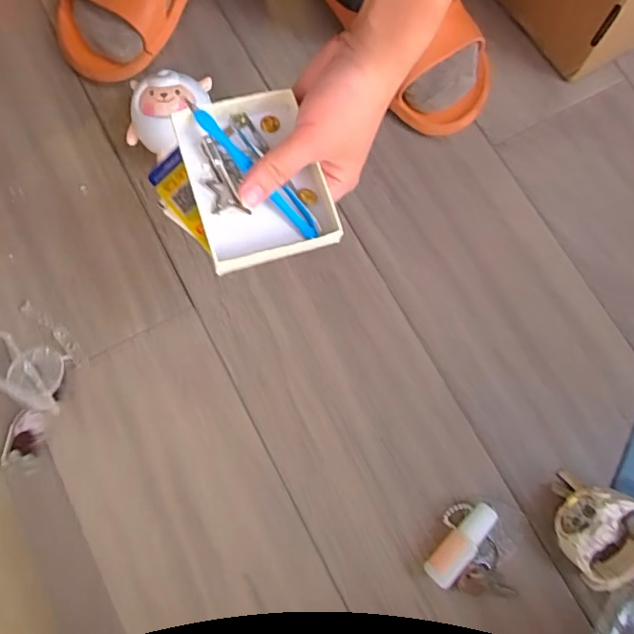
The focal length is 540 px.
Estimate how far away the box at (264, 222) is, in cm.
30.5
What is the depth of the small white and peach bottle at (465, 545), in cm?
39.2
